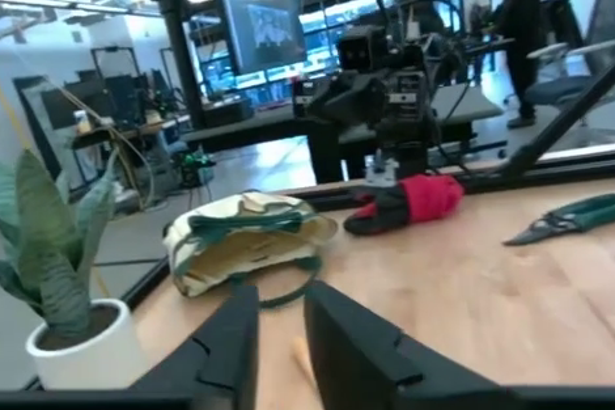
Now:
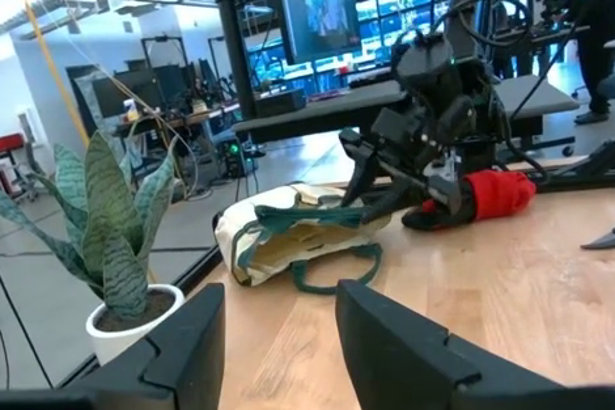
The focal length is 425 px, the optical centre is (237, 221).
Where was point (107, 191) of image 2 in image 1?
[43, 207]
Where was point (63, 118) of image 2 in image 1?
[10, 131]
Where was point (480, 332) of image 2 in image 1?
[414, 329]
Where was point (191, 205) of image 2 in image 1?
[147, 216]
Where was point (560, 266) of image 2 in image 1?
[484, 263]
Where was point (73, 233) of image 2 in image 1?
[10, 251]
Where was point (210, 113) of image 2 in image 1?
[163, 123]
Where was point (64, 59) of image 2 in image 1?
[11, 70]
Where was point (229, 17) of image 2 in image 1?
[175, 29]
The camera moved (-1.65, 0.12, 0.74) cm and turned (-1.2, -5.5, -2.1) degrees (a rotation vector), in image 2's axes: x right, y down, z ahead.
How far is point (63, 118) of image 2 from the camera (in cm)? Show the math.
In image 1: (10, 131)
Lens distortion: small
Without the rotation = (10, 131) rotated by (1.2, 5.5, 2.1) degrees = (63, 119)
Disparity in y = 119 − 118 = 1 px, too small to triangulate
Estimated depth ≈ 568.2 cm
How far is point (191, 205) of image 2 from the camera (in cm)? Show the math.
In image 1: (147, 216)
Lens distortion: small
Without the rotation = (147, 216) rotated by (1.2, 5.5, 2.1) degrees = (189, 205)
Disparity in x = 189 − 191 = -2 px, too small to triangulate
Estimated depth ≈ 442.9 cm
